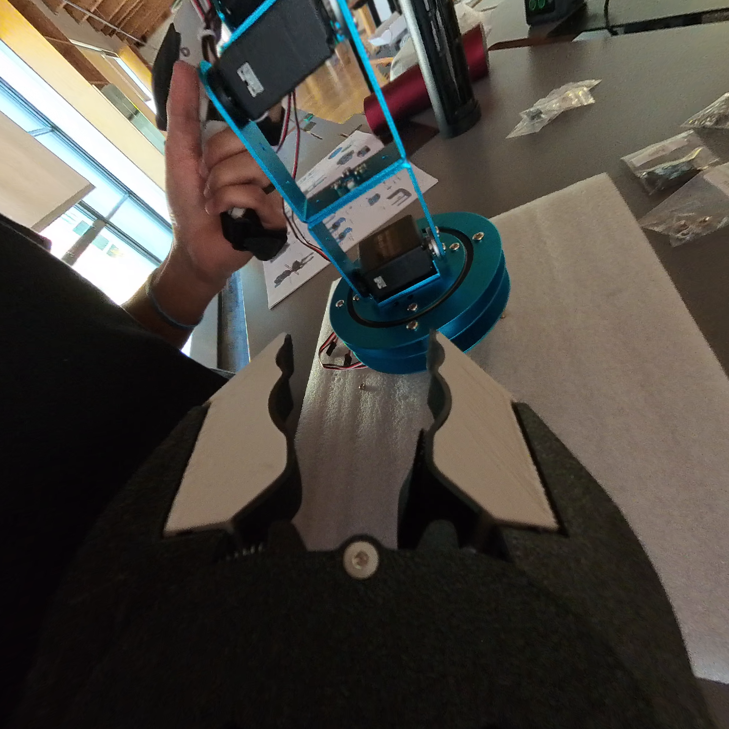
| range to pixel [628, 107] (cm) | 28.2 |
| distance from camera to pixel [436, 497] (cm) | 7.2 |
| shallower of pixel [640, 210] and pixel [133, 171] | pixel [640, 210] |
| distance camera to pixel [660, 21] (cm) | 33.0 |
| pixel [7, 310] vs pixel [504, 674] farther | pixel [7, 310] |
